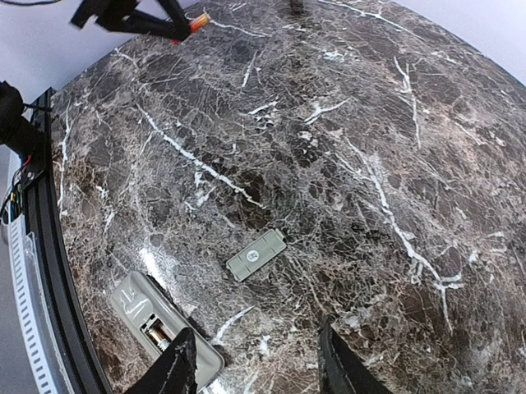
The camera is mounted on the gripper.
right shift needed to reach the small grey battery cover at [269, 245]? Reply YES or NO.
YES

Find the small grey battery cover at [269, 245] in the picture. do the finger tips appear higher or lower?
lower

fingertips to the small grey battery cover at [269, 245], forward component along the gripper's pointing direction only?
15.3 centimetres

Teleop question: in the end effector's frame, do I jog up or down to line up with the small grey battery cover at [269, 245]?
down

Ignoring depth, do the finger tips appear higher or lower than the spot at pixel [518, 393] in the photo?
higher

